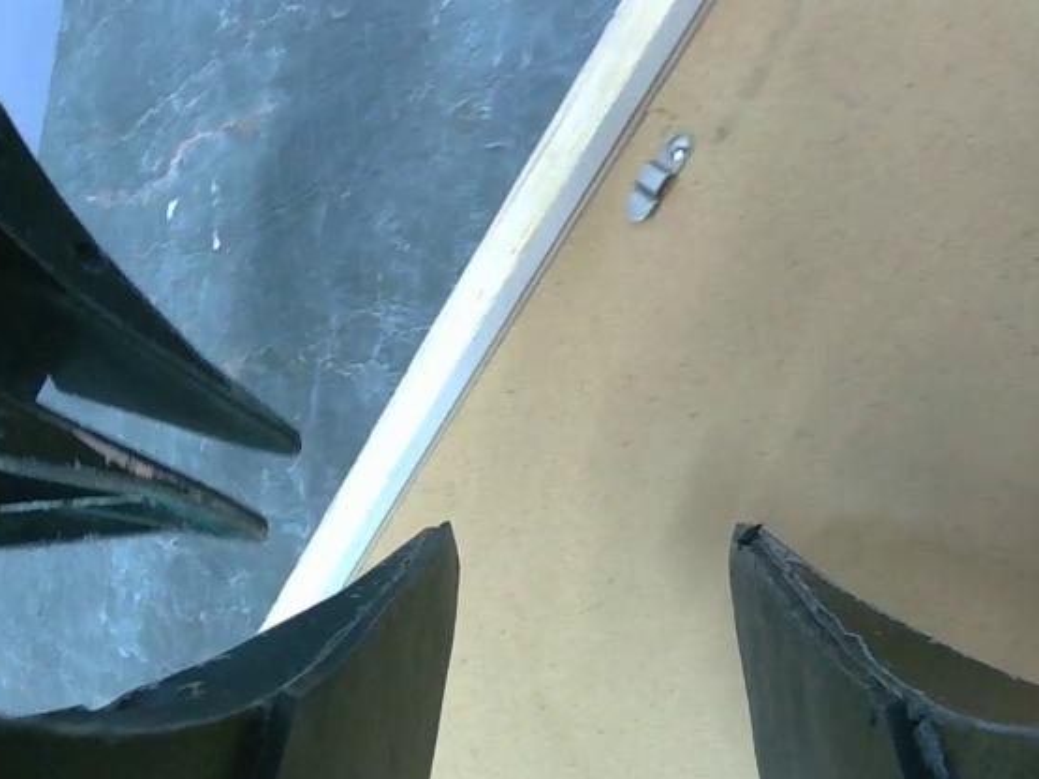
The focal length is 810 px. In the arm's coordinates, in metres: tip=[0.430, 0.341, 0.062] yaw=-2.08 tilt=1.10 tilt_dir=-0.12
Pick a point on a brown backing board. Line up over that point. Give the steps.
Brown backing board: pixel (981, 336)
Spot straight below the gripper: (698, 539)
Error right in the image ≈ 0.060 m
Error up in the image ≈ 0.039 m
Image right, in the arm's axes = (cos(yaw), sin(yaw)) = (cos(-2.08), sin(-2.08)) = (-0.487, -0.873)
Image up, in the arm's axes = (-sin(yaw), cos(yaw)) = (0.873, -0.487)
Move = error right × image right + error up × image up = 0.060 × (-0.487, -0.873) + 0.039 × (0.873, -0.487) = (0.005, -0.071) m
Target = tip + move = (0.430, 0.341) + (0.005, -0.071) = (0.435, 0.270) m
Length of the move = √(0.005² + (-0.071)²) = 0.071 m
Lined up already (within 0.02 m)? 0.071 ≥ 0.02, so no
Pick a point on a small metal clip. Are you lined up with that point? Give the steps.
Small metal clip: pixel (656, 176)
Spot straight below the gripper: (698, 539)
Error right in the image ≈ -0.008 m
Error up in the image ≈ 0.084 m
Image right, in the arm's axes = (cos(yaw), sin(yaw)) = (cos(-2.08), sin(-2.08)) = (-0.487, -0.873)
Image up, in the arm's axes = (-sin(yaw), cos(yaw)) = (0.873, -0.487)
Move = error right × image right + error up × image up = -0.008 × (-0.487, -0.873) + 0.084 × (0.873, -0.487) = (0.077, -0.034) m
Target = tip + move = (0.430, 0.341) + (0.077, -0.034) = (0.507, 0.307) m
Length of the move = √(0.077² + (-0.034)²) = 0.084 m
Lined up (within 0.02 m)? 0.084 ≥ 0.02, so no
